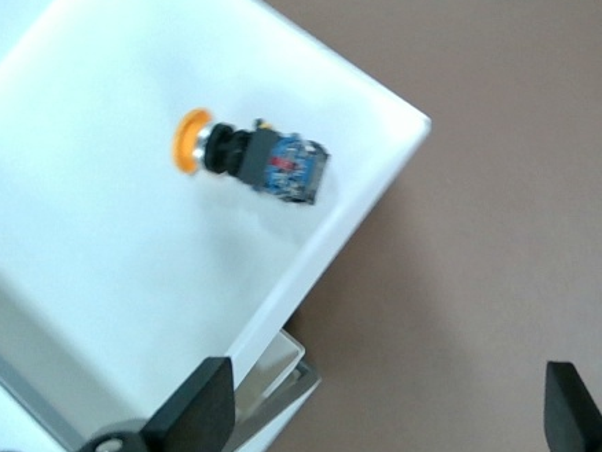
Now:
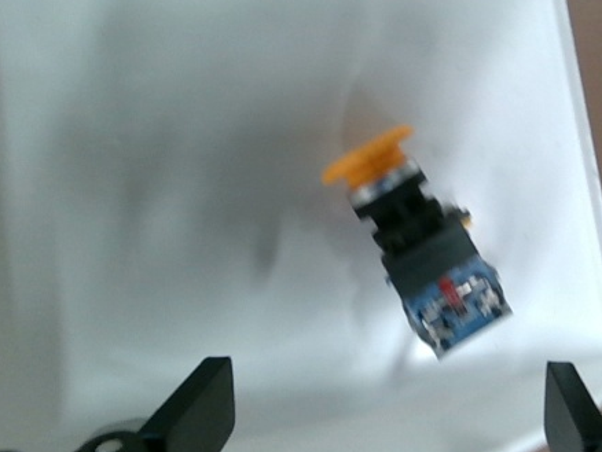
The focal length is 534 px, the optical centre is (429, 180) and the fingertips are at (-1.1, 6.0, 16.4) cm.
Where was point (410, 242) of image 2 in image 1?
[238, 158]
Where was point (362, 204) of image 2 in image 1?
[202, 159]
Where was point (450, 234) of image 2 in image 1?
[256, 136]
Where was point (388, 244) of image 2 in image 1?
[229, 169]
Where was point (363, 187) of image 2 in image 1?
[195, 150]
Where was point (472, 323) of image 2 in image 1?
[304, 166]
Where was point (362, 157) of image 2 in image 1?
[179, 135]
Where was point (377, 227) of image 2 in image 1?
[216, 166]
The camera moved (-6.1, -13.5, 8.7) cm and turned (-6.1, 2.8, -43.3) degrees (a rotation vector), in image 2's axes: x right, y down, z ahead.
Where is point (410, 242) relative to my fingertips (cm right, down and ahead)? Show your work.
Match in image 1: (238, 158)
Lens distortion: small
Corrected for the turn = (238, 158) rotated by (6.1, -2.8, 43.3) degrees = (297, -35)
Parallax in y = -35 - 242 = -277 px
Pixels from centre = -35 - 180 = -215 px
Depth = (focal length × move down - pixels from centre × move ahead) / parallax = (534 × (-13.5) - (-215) × 8.7) / (-277) = (-7209 - (-1870.5)) / (-277) = -5338.5 / (-277) = 19.3 cm
Right of the camera = (x - centre x) × depth / focal length = (410 - 429) × 19.3 / 534 = -0.7 cm
Down from the camera = (y - centre y) × depth / focal length = (242 - 180) × 19.3 / 534 = 2.2 cm
Offset = (right, down, depth) - fingertips = (-0.7, 2.2, 19.3) - (-1.1, 6.0, 16.4) = (0.4, -3.8, 2.9) cm
Between the fingers? no
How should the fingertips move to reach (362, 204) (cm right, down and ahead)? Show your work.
Match in image 1: (202, 159)
Lens distortion: small
Corrected for the turn = (202, 159) rotated by (6.1, -2.8, 43.3) degrees = (268, -62)
Parallax in y = -62 - 204 = -266 px
Pixels from centre = -62 - 180 = -242 px
Depth = (focal length × move down - pixels from centre × move ahead) / parallax = (534 × (-13.5) - (-242) × 8.7) / (-266) = (-7209 - (-2105.4)) / (-266) = -5103.6 / (-266) = 19.2 cm
Right of the camera = (x - centre x) × depth / focal length = (362 - 429) × 19.2 / 534 = -2.4 cm
Down from the camera = (y - centre y) × depth / focal length = (204 - 180) × 19.2 / 534 = 0.9 cm
Offset = (right, down, depth) - fingertips = (-2.4, 0.9, 19.2) - (-1.1, 6.0, 16.4) = (-1.3, -5.1, 2.8) cm
Between the fingers? no
